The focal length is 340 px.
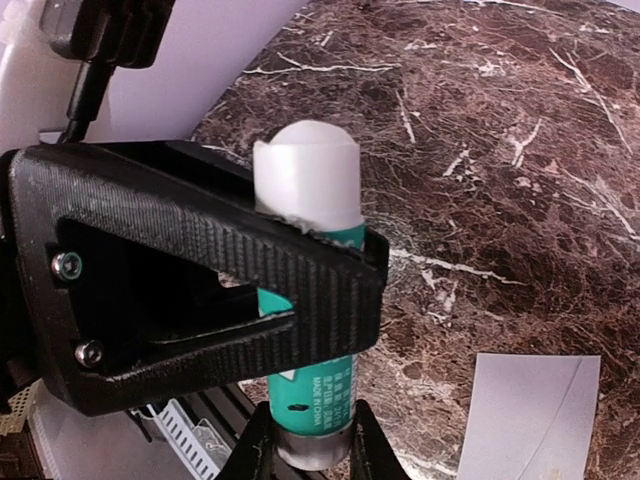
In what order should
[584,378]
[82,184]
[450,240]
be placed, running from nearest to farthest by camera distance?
[82,184]
[584,378]
[450,240]

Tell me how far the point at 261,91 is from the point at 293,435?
51.5 cm

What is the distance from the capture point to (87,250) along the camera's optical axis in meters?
0.062

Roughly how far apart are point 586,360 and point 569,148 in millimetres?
201

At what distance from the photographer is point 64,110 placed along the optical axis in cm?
8.2

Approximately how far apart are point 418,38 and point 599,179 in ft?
0.980

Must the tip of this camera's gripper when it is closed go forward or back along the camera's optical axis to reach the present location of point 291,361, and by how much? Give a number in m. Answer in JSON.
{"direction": "back", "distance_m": 0.030}

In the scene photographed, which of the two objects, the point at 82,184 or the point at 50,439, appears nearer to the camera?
the point at 82,184

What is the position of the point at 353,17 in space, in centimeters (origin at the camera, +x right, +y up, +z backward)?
(7.0, 36.6, -47.8)

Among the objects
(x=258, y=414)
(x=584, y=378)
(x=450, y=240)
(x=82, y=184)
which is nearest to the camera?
(x=82, y=184)

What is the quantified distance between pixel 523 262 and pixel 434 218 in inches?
3.67

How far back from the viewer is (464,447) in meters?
0.223

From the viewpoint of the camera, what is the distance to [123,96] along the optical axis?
458mm

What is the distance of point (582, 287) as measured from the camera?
0.224m

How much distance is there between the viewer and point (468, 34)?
0.366 m

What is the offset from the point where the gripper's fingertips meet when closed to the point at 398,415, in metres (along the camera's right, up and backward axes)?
(0.074, -0.096, -0.165)

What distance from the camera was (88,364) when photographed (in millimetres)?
62

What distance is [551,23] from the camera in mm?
314

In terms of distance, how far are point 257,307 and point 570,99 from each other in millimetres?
388

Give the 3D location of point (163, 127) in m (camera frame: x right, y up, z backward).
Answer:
(-0.252, 0.194, -0.530)

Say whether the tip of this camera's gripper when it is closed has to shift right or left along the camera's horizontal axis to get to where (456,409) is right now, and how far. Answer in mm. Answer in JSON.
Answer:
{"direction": "right", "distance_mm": 118}

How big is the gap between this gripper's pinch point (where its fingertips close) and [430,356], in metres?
0.205

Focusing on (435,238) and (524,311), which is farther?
(435,238)

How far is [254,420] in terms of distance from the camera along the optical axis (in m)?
0.081

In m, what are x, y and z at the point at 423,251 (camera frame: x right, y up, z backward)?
(0.103, -0.010, -0.302)

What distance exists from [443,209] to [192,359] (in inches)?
11.42

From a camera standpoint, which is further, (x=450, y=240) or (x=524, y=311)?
(x=450, y=240)
